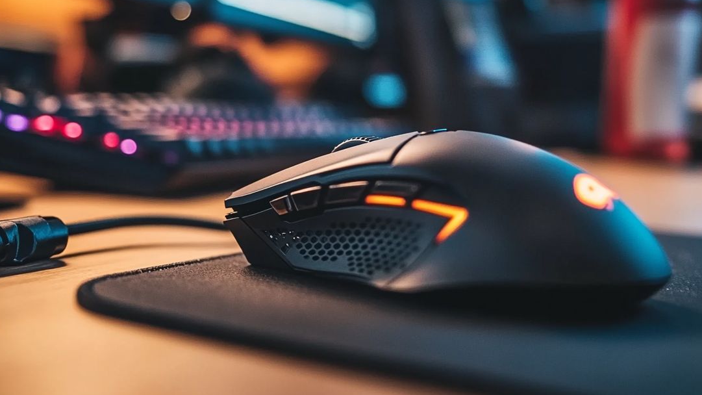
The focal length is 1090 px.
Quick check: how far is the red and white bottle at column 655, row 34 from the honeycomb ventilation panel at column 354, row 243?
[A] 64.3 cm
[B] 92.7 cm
A
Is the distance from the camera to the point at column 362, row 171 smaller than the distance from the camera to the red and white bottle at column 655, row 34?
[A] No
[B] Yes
B
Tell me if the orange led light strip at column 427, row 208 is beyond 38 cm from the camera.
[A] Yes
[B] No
B
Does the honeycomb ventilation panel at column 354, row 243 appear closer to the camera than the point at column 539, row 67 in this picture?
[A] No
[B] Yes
B
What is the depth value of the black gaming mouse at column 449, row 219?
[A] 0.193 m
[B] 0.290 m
B
